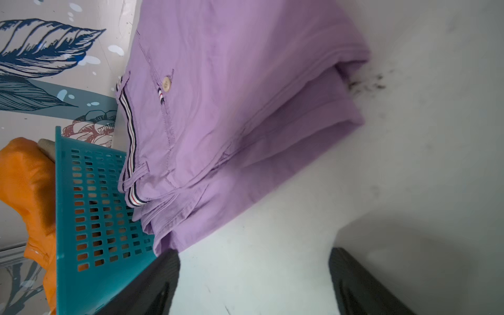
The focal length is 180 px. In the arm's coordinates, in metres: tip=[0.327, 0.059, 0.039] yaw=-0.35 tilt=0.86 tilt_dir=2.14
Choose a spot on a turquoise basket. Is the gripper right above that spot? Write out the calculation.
Turquoise basket: at (104, 246)
Spot straight below the gripper: (282, 239)
Error right in the picture ≈ -0.197 m
Error up in the picture ≈ -0.045 m
Picture right, in the arm's axes = (cos(yaw), sin(yaw)) = (cos(-0.35), sin(-0.35)) = (0.939, -0.343)
Picture up, in the arm's axes = (-sin(yaw), cos(yaw)) = (0.343, 0.939)
Move = error right × picture right + error up × picture up = -0.197 × (0.939, -0.343) + (-0.045) × (0.343, 0.939) = (-0.200, 0.025) m
New position = tip + move = (0.327, 0.059) + (-0.200, 0.025) = (0.127, 0.084) m
Distance to move = √((-0.200)² + 0.025²) = 0.202 m
Lined up (within 0.02 m)? 0.202 ≥ 0.02, so no
